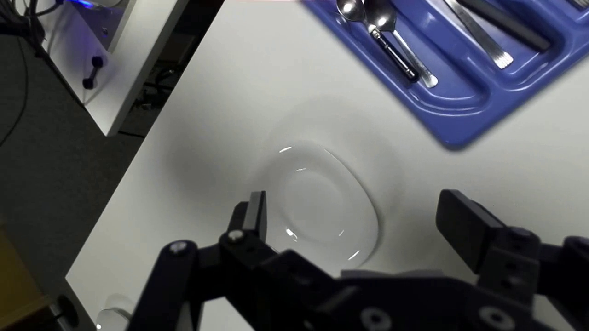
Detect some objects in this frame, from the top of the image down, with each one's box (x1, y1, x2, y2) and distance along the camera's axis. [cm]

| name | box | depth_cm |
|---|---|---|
| blue cutlery tray | [303, 0, 589, 149] | 36.3 |
| metal spoon | [364, 0, 439, 88] | 38.3 |
| black handled utensil | [457, 0, 551, 52] | 32.4 |
| black handled utensil | [369, 27, 420, 83] | 38.0 |
| white plate | [250, 142, 378, 275] | 50.3 |

